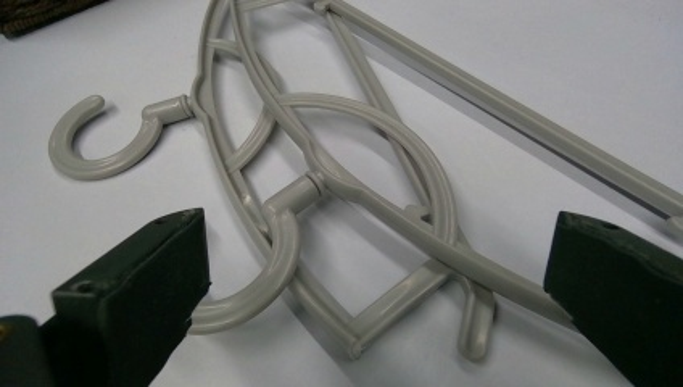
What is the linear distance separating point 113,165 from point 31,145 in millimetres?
67

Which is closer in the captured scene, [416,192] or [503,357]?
[503,357]

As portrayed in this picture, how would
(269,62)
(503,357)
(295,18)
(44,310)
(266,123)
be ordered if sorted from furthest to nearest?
(295,18), (269,62), (266,123), (44,310), (503,357)

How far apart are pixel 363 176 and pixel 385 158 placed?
1.6cm

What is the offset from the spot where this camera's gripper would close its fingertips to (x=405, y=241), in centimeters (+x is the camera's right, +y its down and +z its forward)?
(2.0, 1.5, 4.2)

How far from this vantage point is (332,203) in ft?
0.555

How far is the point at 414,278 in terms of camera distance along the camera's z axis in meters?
0.141

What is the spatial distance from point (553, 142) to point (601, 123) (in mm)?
33

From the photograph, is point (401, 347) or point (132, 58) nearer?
point (401, 347)

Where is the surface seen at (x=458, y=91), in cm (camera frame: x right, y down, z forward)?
(7.0, -6.1, 20.8)

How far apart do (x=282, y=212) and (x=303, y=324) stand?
1.81 inches

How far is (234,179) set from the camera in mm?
177

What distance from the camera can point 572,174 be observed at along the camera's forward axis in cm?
16.8

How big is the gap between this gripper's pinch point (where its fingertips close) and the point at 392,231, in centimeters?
4.9

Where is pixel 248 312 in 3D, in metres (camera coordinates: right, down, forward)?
(-0.034, 0.044, 0.131)

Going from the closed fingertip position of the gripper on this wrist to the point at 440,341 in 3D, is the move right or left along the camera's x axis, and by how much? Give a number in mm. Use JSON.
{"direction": "right", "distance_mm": 28}

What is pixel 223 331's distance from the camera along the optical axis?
13.9cm

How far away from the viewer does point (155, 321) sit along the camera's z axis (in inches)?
2.63

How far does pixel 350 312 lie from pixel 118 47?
26.5 centimetres

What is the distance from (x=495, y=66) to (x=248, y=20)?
0.606 ft

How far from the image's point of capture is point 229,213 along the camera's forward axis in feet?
0.560

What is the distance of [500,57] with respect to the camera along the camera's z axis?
0.731 ft

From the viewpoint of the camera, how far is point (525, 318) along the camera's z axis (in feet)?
0.435

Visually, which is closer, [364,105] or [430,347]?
[430,347]

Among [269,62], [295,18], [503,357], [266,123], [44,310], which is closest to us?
[503,357]

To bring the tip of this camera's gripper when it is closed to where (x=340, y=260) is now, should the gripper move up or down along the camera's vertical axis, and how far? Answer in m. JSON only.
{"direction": "down", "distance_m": 0.023}

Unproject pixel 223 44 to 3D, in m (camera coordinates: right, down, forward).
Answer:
(-0.083, -0.105, 0.245)
